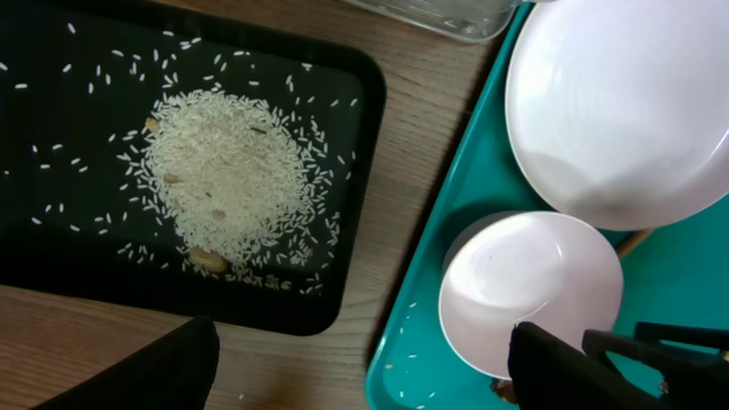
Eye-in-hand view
Would a straight-line move of 60 cm from the gripper's fingertips be enough to reach the white plate at (619, 80)?
A) Yes
B) No
A)

Quick one: is the gripper right or left of the shallow black rectangular plastic tray at (62, 261) in the frame?
A) left
B) right
B)

Horizontally in the photo, is the path from the white bowl at (535, 272) to the shallow black rectangular plastic tray at (62, 261) to the right or to the left?
A) left
B) right
A)

Given the shallow black rectangular plastic tray at (62, 261), is the white plate at (619, 80) down or up from it in the picture?
A) down
B) up
B)

Would the fingertips undershoot the level of the shallow black rectangular plastic tray at (62, 261) were the gripper moved 30 cm forward along its axis?
A) No
B) Yes
A)

